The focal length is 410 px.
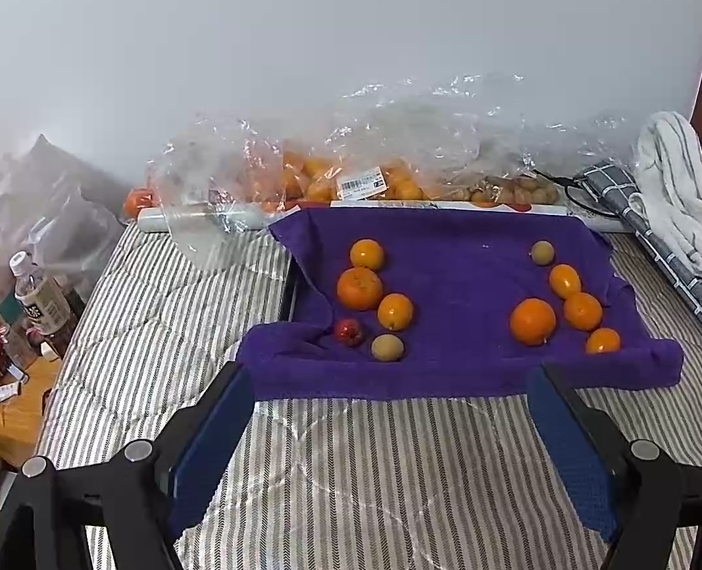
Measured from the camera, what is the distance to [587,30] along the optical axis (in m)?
0.423

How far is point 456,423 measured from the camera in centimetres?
29.2

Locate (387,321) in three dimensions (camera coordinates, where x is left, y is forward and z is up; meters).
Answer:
(-0.030, 0.338, -0.030)

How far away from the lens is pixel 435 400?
0.307 metres

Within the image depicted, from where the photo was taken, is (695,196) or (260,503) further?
(695,196)

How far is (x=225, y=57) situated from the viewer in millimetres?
458

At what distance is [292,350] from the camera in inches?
11.88

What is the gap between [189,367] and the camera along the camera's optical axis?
0.332 m

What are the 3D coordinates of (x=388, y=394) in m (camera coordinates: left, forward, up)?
(-0.028, 0.302, -0.085)

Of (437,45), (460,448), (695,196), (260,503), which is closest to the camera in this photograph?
(260,503)

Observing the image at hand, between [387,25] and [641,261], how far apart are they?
0.449 m

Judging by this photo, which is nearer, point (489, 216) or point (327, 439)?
point (327, 439)

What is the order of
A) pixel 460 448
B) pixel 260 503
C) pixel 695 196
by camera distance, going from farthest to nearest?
1. pixel 695 196
2. pixel 460 448
3. pixel 260 503

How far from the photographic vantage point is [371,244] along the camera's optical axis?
0.395 metres

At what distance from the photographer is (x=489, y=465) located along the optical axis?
26.3cm

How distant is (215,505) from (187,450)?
0.710 feet

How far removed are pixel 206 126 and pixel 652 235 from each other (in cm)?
56.3

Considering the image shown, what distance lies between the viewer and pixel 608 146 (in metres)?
0.423

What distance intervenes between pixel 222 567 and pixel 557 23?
697mm

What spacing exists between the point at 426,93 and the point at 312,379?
36.4 centimetres

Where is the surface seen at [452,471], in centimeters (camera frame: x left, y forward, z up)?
(-7.0, 26.3, -13.6)

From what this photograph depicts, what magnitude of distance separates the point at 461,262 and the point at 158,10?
0.507 m
